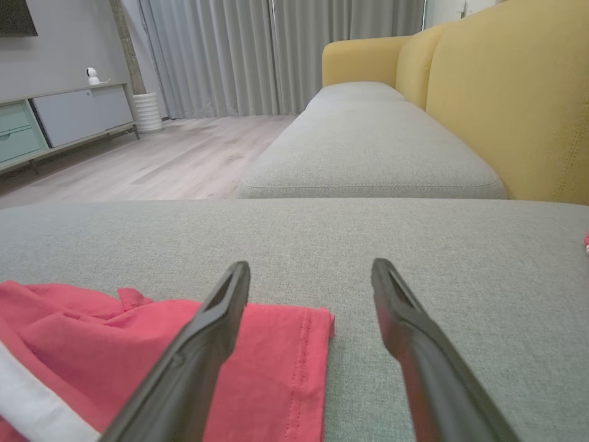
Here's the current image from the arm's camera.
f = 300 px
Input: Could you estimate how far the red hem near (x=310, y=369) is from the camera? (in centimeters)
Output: roughly 16.3 centimeters
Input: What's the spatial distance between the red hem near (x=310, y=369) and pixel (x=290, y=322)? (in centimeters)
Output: roughly 3.1 centimeters
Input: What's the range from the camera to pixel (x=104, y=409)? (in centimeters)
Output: roughly 14.6 centimeters
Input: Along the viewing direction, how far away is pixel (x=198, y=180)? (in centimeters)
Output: roughly 173.4 centimeters
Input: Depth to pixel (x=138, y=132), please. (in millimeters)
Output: roughly 3135 millimeters
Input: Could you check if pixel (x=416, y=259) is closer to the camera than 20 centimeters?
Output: no
